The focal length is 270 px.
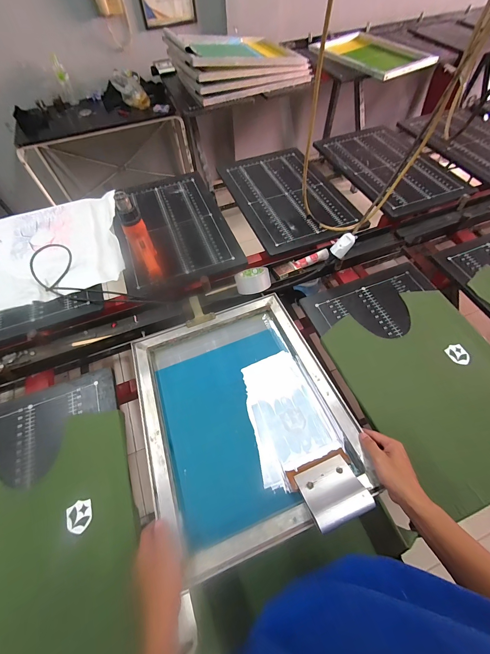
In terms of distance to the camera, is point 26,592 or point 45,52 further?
point 45,52

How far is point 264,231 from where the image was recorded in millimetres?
951

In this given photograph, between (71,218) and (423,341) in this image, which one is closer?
(423,341)

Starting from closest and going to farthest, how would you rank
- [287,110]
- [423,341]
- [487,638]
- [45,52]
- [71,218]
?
[487,638] → [423,341] → [71,218] → [45,52] → [287,110]

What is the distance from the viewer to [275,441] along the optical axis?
55.9 centimetres

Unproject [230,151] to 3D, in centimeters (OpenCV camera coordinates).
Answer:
(-12.0, -143.9, 221.7)

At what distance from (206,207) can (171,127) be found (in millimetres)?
1347

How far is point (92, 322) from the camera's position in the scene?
2.547ft

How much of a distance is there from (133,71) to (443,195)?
1.818 meters

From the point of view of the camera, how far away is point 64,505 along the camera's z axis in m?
0.560

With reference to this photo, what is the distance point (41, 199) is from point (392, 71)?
7.688ft

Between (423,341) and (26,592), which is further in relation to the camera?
(423,341)

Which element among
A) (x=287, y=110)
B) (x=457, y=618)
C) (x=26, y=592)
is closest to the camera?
(x=457, y=618)

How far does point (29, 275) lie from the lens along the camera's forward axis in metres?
0.856

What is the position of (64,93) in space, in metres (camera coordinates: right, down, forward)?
(-1.041, -1.345, 1.555)

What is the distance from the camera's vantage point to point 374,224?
1.083 m

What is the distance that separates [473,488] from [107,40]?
2.432m

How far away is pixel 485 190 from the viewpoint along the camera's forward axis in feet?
3.410

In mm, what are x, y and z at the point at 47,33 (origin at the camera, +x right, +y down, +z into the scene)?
(-1026, -1522, 1399)

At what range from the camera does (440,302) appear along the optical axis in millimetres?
745

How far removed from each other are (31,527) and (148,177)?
2.243m

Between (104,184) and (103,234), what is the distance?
142.8 centimetres

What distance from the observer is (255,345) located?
70.4cm
